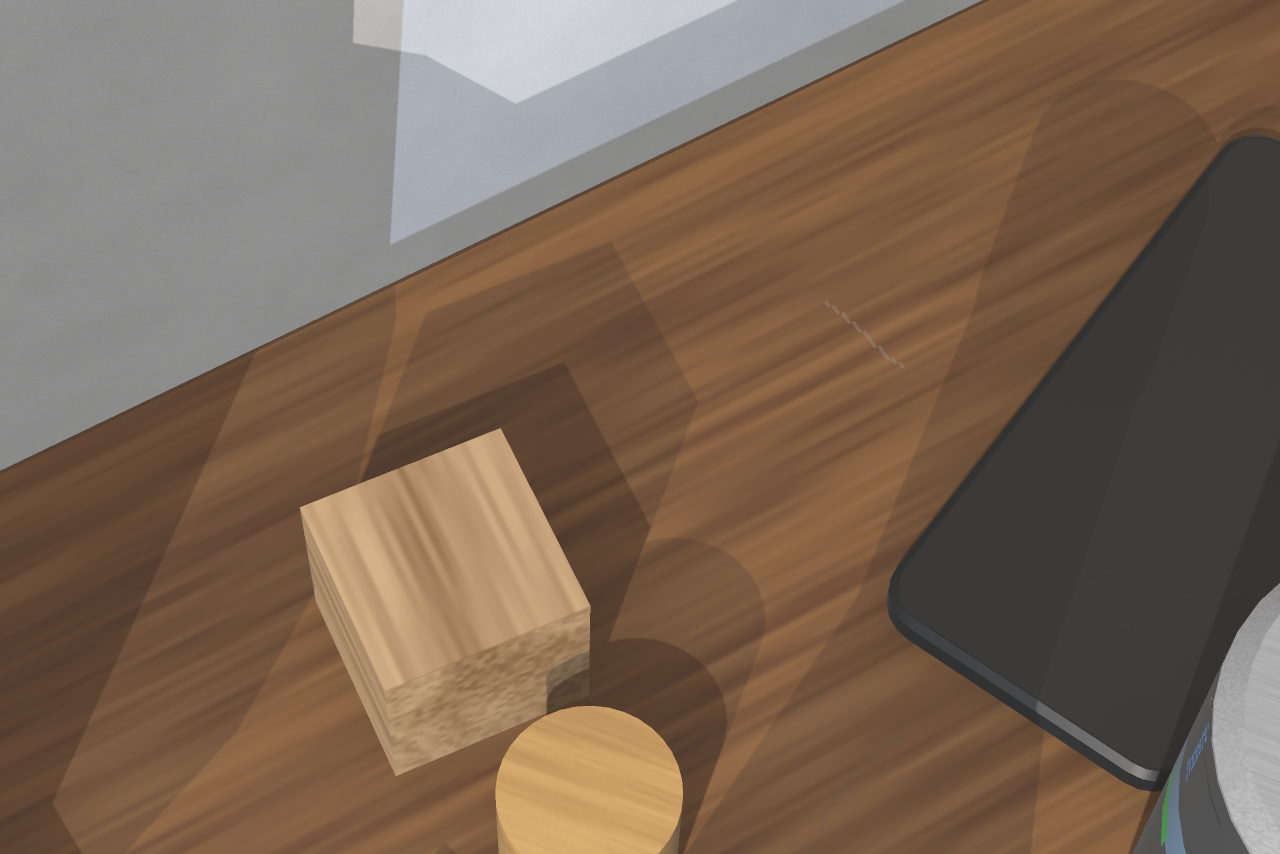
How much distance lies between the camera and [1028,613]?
1.886 feet

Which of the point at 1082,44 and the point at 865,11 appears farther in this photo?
the point at 865,11

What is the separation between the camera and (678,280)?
0.619m

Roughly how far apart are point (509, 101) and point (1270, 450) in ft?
0.668

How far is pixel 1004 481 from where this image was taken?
23.17 inches

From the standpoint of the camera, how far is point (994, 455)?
23.28 inches

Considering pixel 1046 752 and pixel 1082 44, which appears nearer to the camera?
pixel 1046 752

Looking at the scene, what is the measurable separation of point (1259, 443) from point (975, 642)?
0.074 meters

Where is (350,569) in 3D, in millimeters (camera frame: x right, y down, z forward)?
(-53, 26, 541)

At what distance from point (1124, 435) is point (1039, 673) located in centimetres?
5.6

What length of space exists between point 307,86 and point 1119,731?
226 millimetres

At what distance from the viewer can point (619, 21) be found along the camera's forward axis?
0.694 metres

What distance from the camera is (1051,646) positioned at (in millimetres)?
571

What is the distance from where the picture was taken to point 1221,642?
22.55 inches

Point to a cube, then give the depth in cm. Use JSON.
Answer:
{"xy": [449, 600], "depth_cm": 53.8}

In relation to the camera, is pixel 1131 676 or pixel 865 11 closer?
pixel 1131 676

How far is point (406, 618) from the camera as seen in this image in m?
0.536

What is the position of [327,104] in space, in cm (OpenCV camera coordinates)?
(-6.9, -7.1, 65.7)
